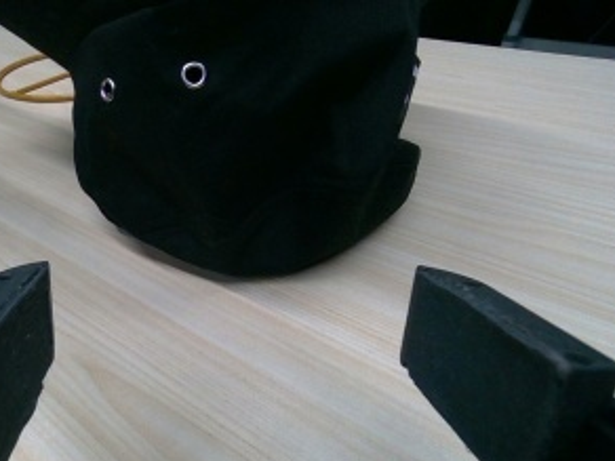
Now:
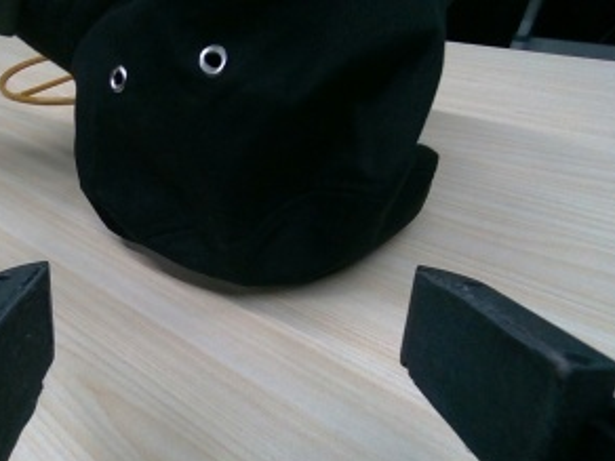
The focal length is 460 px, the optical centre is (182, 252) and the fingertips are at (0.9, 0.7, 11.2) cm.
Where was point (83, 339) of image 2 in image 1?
[77, 322]
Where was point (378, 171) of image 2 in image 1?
[354, 168]
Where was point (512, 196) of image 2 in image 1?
[492, 185]
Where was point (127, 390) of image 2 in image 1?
[119, 367]
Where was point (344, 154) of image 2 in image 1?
[321, 154]
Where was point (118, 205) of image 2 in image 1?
[114, 203]
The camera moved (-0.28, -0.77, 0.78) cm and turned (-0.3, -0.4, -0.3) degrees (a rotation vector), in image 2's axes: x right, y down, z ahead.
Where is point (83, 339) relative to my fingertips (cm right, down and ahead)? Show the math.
Same point in image 1: (77, 322)
Lens distortion: small
Without the rotation = (77, 322) rotated by (0.3, 0.4, 0.3) degrees = (80, 319)
Parallax in y = 319 − 339 = -20 px
Pixels from centre = 319 − 252 = 67 px
Depth = (focal length × move down − pixels from centre × move ahead) / parallax = (460 × (-0.77) − 67 × 0.78) / (-20) = (-354.2 − 52.26) / (-20) = -406.46 / (-20) = 20.3 cm
Right of the camera = (x − centre x) × depth / focal length = (83 − 182) × 20.3 / 460 = -4.4 cm
Down from the camera = (y − centre y) × depth / focal length = (339 − 252) × 20.3 / 460 = 3.8 cm
From the fingertips = (right, down, depth) − fingertips = (-4.4, 3.8, 20.3) − (0.9, 0.7, 11.2) = (-5.3, 3.1, 9.1) cm
Between the fingers? no
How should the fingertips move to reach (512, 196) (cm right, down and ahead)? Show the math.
Same point in image 1: (492, 185)
Lens distortion: small
Without the rotation = (492, 185) rotated by (0.3, 0.4, 0.3) degrees = (497, 184)
Parallax in x = 497 − 512 = -15 px
Pixels from centre = 497 − 182 = 315 px
Depth = (focal length × move right − pixels from centre × move ahead) / parallax = (460 × (-0.28) − 315 × 0.78) / (-15) = (-128.8 − 245.7) / (-15) = -374.5 / (-15) = 25.0 cm
Right of the camera ≈ 18.2 cm
Down from the camera ≈ -3.0 cm
From the fingertips = (right, down, depth) − fingertips = (18.2, -3.0, 25.0) − (0.9, 0.7, 11.2) = (17.3, -3.7, 13.8) cm
Between the fingers? no
